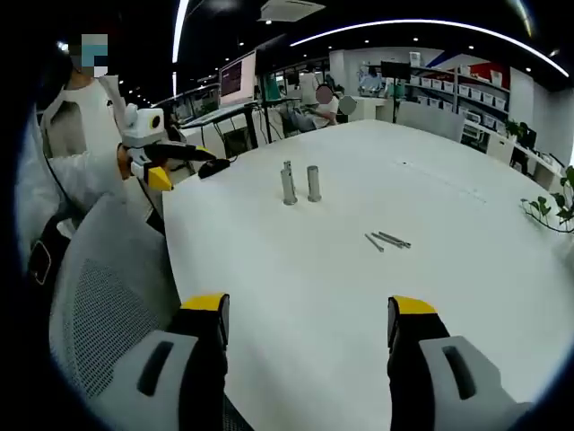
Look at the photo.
Between pixel x=366, y=149 and pixel x=418, y=93, the one closer to the camera is pixel x=366, y=149.
Along the camera's viewing axis, pixel x=336, y=146 is 60 centimetres out.
From the look of it, pixel x=325, y=350 is 15 centimetres from the camera.
Looking at pixel x=335, y=68 and pixel x=179, y=144, the one further back is pixel x=335, y=68.
In the real scene, pixel x=336, y=146 and pixel x=325, y=350 are separated by 59 centimetres, point to point.
